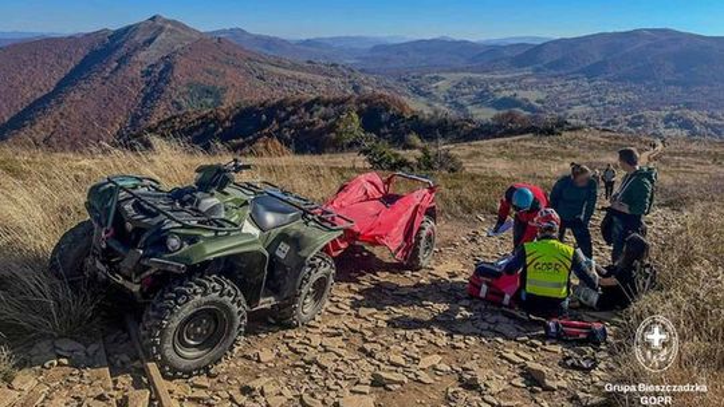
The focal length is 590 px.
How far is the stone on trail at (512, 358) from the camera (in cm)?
522.3
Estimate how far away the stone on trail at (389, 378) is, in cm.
469.9
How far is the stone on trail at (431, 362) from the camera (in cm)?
507.6
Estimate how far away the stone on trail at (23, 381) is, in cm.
410.2
